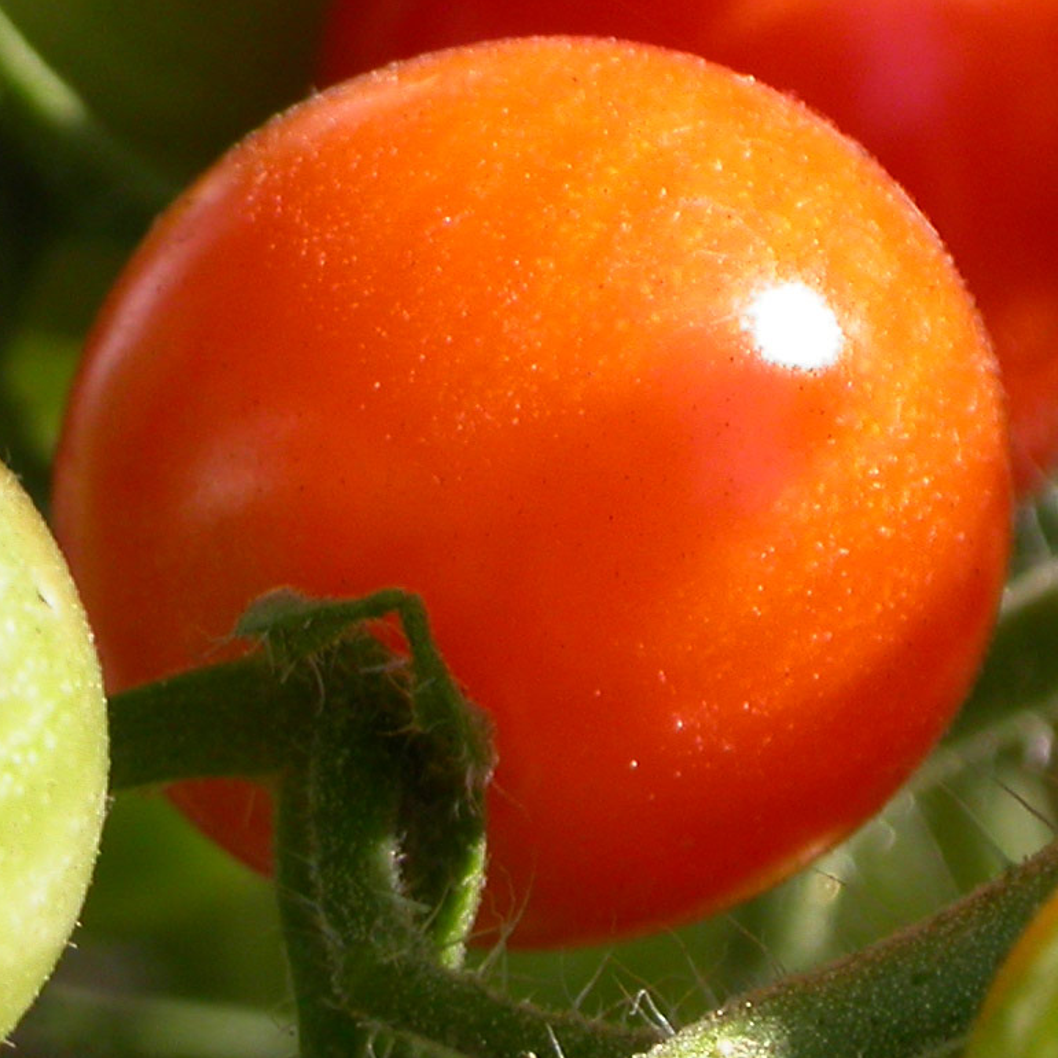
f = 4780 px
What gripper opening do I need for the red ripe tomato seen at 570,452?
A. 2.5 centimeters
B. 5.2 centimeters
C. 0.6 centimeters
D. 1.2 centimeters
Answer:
A.
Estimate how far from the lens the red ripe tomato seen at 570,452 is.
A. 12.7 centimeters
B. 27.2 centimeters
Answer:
A.
